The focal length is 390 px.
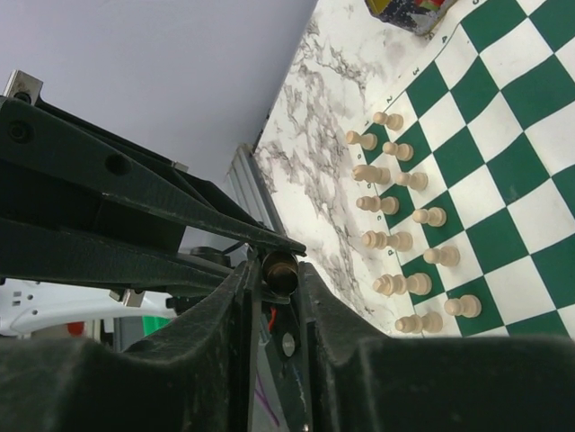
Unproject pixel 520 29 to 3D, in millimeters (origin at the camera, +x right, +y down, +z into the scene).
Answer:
(164, -131, 270)

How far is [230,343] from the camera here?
0.262 feet

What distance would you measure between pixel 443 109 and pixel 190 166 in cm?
51.1

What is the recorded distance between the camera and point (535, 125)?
25.6 centimetres

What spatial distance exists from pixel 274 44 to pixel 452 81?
0.36 metres

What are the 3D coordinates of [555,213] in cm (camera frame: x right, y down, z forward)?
(16.9, -0.1, 24.1)

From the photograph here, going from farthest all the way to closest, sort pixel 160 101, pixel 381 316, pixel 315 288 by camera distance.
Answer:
pixel 160 101, pixel 381 316, pixel 315 288

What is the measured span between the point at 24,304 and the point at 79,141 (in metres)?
0.38

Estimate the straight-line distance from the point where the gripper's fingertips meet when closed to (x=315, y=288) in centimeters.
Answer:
4.1

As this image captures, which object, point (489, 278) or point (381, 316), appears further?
point (381, 316)

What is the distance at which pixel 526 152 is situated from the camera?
0.26 metres

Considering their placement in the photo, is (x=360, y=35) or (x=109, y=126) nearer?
(x=360, y=35)

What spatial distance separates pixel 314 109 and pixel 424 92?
187mm

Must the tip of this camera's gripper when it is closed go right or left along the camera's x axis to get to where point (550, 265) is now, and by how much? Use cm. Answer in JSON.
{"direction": "right", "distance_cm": 16.9}

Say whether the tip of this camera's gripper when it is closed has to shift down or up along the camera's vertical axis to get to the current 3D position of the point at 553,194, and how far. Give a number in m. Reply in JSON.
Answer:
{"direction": "up", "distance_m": 0.033}

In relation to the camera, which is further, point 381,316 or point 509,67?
point 381,316

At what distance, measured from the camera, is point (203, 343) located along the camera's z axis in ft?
0.23

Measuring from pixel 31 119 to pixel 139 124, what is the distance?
0.53 metres

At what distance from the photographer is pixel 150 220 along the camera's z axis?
0.18 m

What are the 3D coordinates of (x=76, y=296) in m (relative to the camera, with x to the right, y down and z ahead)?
(-0.242, 0.093, 0.448)

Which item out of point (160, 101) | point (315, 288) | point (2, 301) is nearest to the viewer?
point (315, 288)

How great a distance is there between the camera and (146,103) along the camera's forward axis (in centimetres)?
61.2

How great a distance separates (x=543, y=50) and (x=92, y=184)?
0.28m

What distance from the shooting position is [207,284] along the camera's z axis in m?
0.16

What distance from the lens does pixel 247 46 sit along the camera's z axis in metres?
0.59

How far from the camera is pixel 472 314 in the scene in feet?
0.93

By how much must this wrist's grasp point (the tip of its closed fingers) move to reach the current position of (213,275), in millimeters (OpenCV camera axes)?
(-26, 4, 8)
